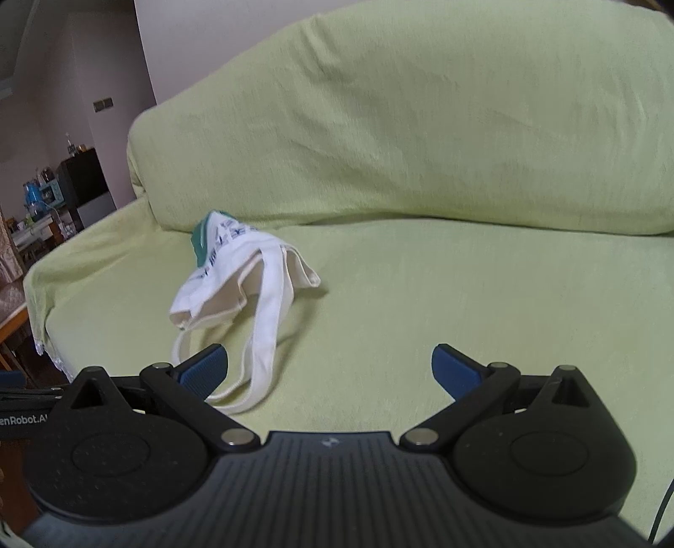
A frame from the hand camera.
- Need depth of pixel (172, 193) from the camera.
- 0.904 m.
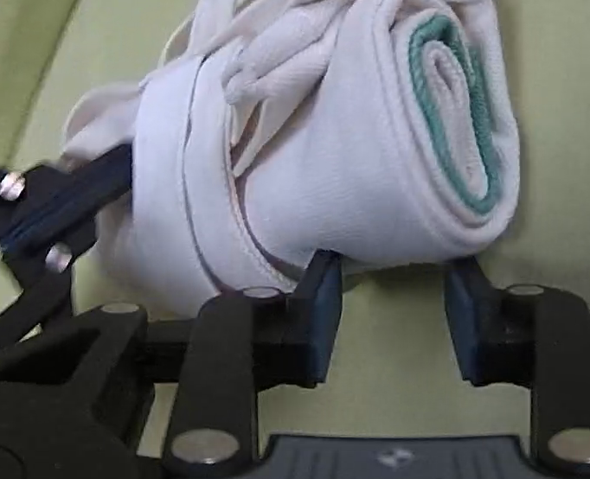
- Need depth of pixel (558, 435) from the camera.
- 0.062 m.
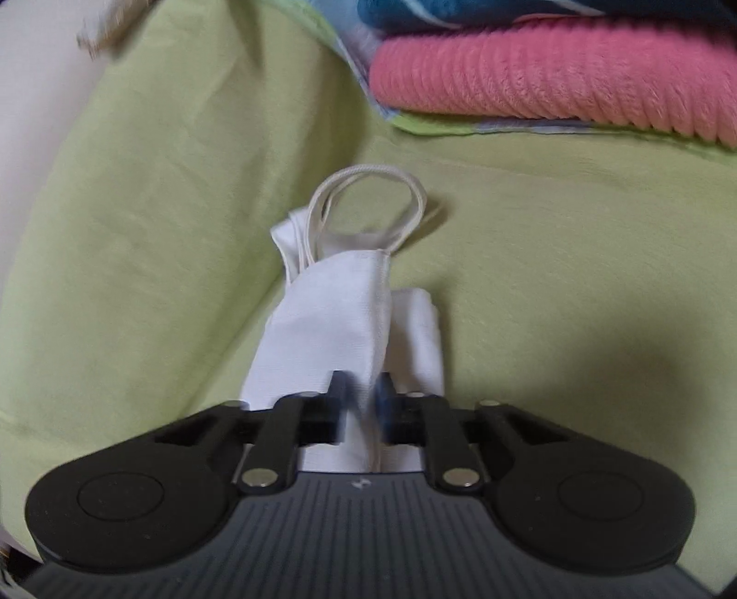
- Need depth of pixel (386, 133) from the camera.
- 0.510 m.
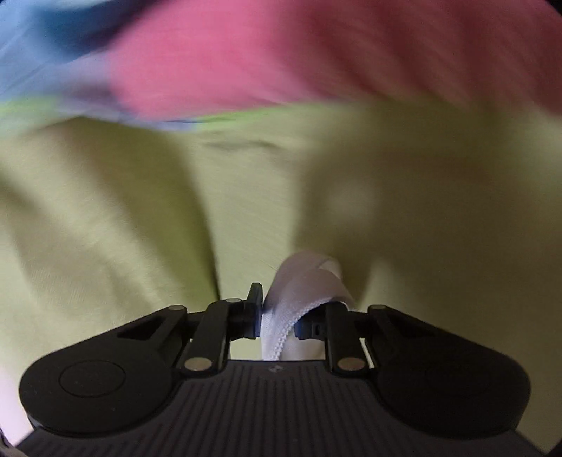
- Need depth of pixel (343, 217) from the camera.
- 0.137 m.
